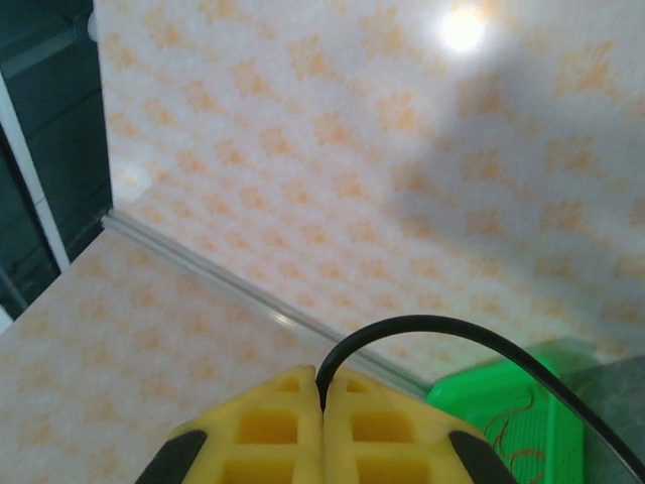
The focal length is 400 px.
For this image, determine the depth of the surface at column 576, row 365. The depth is 0.69 meters.
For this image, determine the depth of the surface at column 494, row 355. The depth is 0.76 meters.
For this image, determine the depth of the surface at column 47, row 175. The depth is 2.74 meters.
